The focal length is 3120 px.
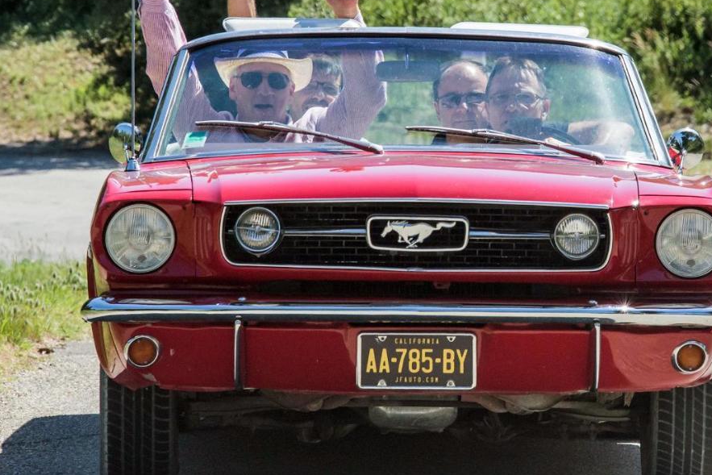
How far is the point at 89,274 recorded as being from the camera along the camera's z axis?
33.9 ft

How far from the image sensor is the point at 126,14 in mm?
54071

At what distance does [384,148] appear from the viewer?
1088cm

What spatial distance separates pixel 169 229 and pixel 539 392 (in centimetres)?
125

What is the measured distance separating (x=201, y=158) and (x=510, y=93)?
136 centimetres

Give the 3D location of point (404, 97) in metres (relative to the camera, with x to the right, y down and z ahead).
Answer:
(0.18, -0.53, 11.73)

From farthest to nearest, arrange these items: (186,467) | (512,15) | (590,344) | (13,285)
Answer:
(512,15) > (13,285) > (186,467) > (590,344)

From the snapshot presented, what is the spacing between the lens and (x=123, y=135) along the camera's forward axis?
11.4 metres

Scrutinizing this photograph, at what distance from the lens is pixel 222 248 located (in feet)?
31.5

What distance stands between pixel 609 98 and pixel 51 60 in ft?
193

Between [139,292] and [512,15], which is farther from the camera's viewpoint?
[512,15]

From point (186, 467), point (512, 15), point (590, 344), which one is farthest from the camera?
point (512, 15)

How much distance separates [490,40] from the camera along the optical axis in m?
11.9

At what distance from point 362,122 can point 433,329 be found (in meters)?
2.44

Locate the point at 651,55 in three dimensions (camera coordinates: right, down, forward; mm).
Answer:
(5900, -3643, 62213)

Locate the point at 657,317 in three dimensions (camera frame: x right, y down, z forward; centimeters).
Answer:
(91, 24, 939)

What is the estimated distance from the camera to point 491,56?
462 inches

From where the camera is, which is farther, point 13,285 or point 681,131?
point 13,285

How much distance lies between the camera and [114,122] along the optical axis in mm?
60415

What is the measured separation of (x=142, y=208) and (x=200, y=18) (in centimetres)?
4546

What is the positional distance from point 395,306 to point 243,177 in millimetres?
729

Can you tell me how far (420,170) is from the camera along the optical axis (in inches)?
386

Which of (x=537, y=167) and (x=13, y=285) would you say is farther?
(x=13, y=285)
